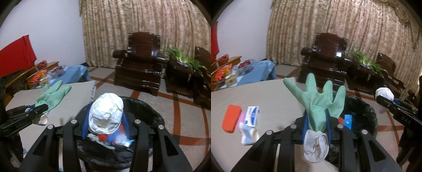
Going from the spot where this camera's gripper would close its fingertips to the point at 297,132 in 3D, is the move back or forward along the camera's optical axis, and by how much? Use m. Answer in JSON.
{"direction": "back", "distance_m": 0.056}

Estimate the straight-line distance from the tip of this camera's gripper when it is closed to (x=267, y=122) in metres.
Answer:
0.254

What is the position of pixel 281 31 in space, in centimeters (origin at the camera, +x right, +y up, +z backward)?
(-96.9, 160.7, -162.0)

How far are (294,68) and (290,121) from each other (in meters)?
1.873

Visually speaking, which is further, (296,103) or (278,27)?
(278,27)

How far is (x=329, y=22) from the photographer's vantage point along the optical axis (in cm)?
135.0

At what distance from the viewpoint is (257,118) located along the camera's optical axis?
0.259m

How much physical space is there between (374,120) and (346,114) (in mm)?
191

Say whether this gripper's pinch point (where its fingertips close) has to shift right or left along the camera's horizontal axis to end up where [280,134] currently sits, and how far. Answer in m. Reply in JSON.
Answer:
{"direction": "left", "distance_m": 0.038}

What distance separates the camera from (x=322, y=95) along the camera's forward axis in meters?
0.132

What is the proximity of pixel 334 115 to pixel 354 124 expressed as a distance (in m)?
0.358

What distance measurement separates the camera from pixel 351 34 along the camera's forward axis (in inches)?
56.94

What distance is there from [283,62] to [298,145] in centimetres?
232.6

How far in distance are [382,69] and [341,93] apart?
1.794m

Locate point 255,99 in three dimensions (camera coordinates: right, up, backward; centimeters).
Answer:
(-32.6, -4.9, -34.0)

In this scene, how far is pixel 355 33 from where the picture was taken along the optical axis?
1373 mm

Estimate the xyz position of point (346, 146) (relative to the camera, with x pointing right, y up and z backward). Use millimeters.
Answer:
(24, -45, -50)

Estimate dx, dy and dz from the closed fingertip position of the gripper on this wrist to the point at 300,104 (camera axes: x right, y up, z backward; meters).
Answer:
(-0.075, -0.035, -0.251)

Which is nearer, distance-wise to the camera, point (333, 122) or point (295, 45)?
point (333, 122)

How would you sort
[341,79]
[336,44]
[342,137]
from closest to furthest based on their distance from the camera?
[342,137], [341,79], [336,44]

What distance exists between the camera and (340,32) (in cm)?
147.6

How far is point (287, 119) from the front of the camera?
299mm

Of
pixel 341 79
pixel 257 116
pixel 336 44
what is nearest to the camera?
pixel 257 116

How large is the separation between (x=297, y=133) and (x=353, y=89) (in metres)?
1.645

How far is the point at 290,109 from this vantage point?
0.342m

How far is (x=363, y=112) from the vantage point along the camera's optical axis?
35.9 centimetres

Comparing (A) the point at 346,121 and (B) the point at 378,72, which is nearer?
(A) the point at 346,121
